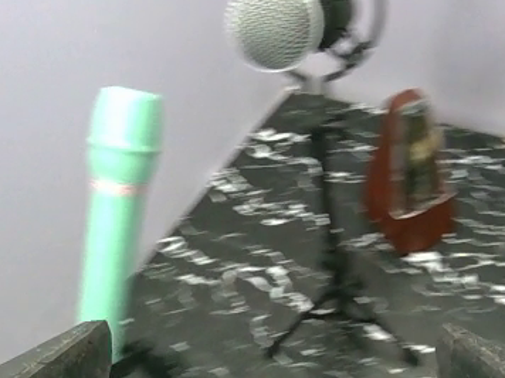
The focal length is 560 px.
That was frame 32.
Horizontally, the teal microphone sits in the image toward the left.
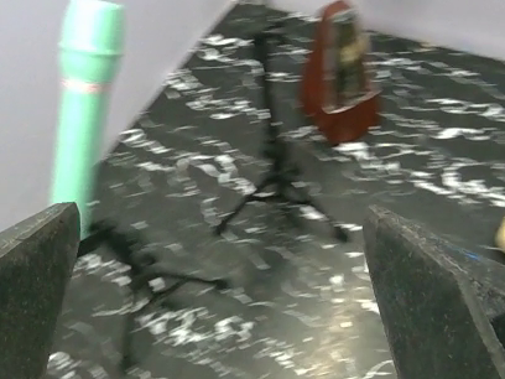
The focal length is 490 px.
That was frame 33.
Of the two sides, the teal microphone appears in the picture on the left.
